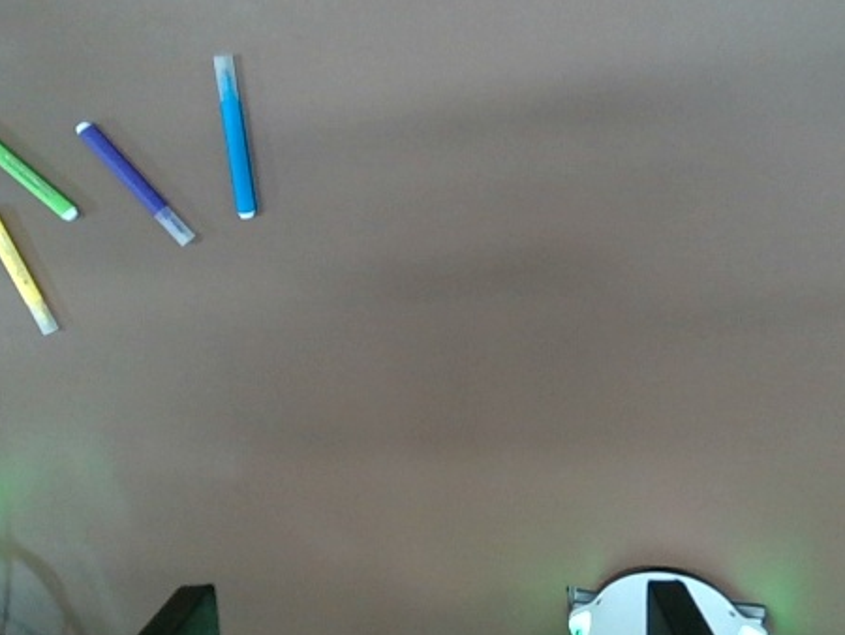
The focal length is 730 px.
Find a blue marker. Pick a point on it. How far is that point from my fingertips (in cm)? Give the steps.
Where the fingertips would meet: at (433, 594), depth ≈ 16.4 cm
Blue marker: at (87, 130), depth ≈ 62.2 cm
Ahead = object depth − fingertip depth = 62.2 − 16.4 = 45.8 cm
Right of the fingertips ≈ -32.9 cm
Down from the fingertips ≈ -23.2 cm
Total distance = √(ahead² + right² + down²) = √(45.8² + (-32.9)² + (-23.2)²) = 61.0 cm
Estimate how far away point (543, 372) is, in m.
0.624
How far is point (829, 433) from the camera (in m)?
0.582
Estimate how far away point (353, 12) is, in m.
0.532
